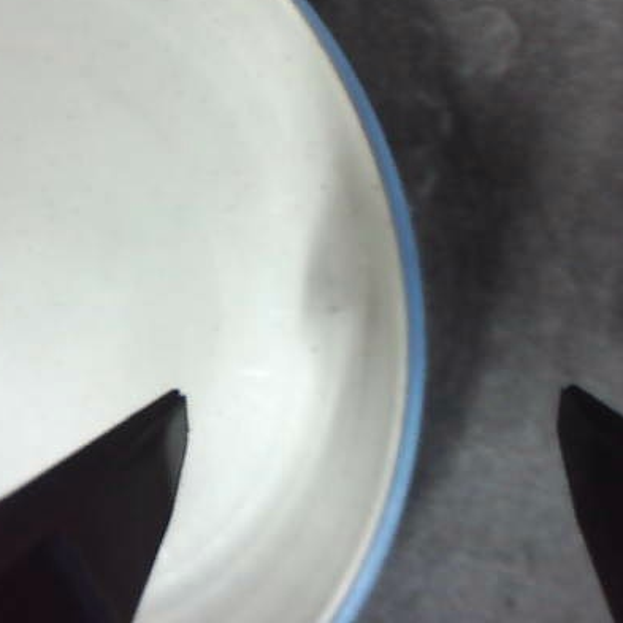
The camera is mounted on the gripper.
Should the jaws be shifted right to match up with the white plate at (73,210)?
no
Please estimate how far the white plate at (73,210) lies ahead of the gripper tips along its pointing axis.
59 mm from the fingertips.
